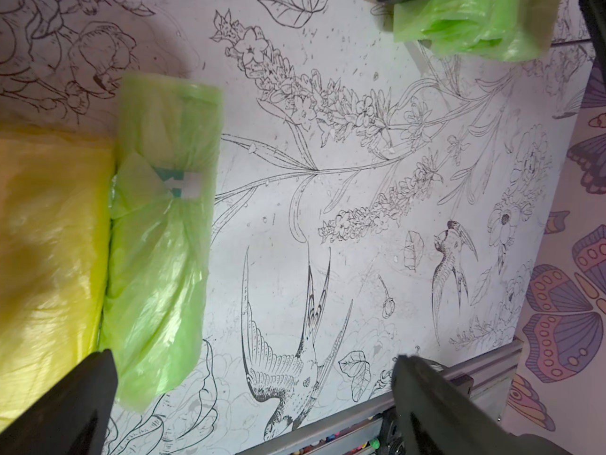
In image coordinates, is the end effector's position left of the yellow roll at (x=25, y=211)?
nope
Which lateral direction increases the gripper's distance from the green roll at (x=169, y=113)?
right
If the gripper travels 9.7cm the way it's pointing, do its fingertips stop short of the point level with the green roll at (x=169, y=113)?
nope
down or up in the image to bring the gripper closer to the yellow roll at (x=25, y=211)?
up
in the photo, does the yellow roll at (x=25, y=211) have to go down or up to get to the green roll at (x=169, y=113)?
up
